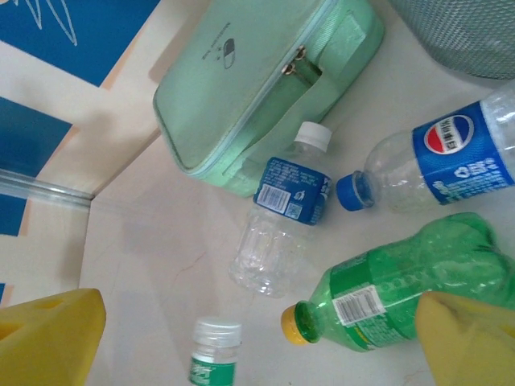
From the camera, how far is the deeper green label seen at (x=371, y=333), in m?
About 0.197m.
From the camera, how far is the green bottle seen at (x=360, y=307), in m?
About 0.198m.
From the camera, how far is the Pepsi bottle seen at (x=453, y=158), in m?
About 0.185m.
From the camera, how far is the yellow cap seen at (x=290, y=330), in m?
About 0.245m.
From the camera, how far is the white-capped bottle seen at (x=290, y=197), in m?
About 0.259m.
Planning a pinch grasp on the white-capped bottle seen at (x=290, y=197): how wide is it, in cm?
About 5.9cm.
